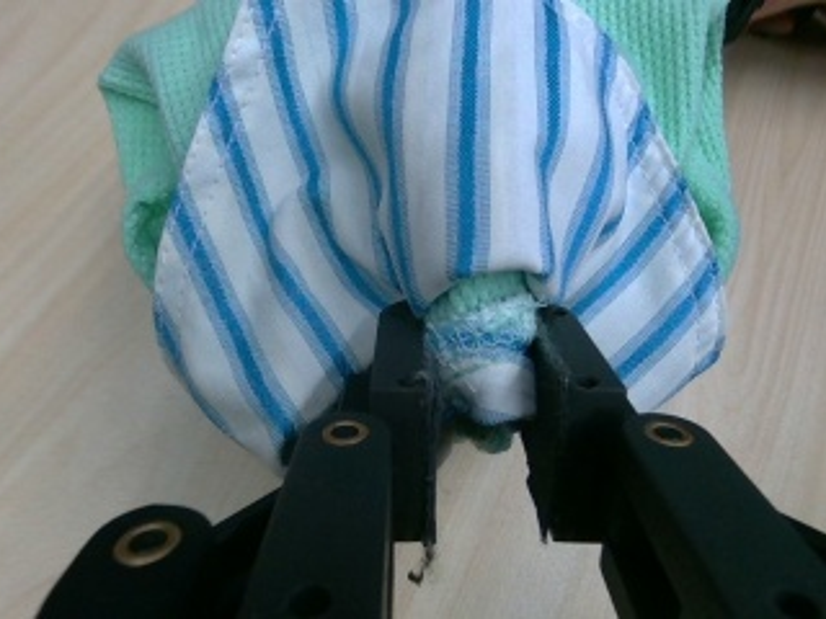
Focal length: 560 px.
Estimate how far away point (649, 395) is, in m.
0.109
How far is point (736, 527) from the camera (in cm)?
5.6
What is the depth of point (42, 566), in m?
0.151
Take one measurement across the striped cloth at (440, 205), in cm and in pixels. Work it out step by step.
Actual span ≈ 9.7 cm
Edge pixels: (160, 248), (678, 169)
Span in the image = sqrt((678 - 160)^2 + (248 - 169)^2) = 524 px
